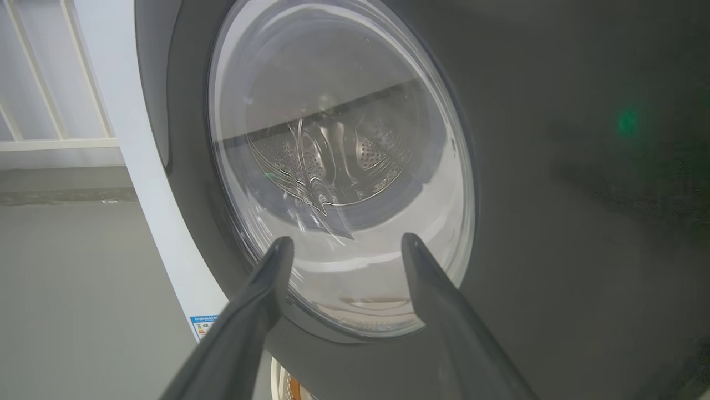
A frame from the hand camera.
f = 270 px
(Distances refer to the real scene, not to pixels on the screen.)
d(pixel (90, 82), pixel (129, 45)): 87.1 cm
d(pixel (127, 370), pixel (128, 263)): 34.6 cm
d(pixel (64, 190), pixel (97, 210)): 13.3 cm
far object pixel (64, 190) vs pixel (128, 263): pixel (64, 190)
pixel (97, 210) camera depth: 96.1 cm
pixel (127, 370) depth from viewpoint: 51.7 cm
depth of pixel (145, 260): 77.1 cm
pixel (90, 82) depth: 86.7 cm
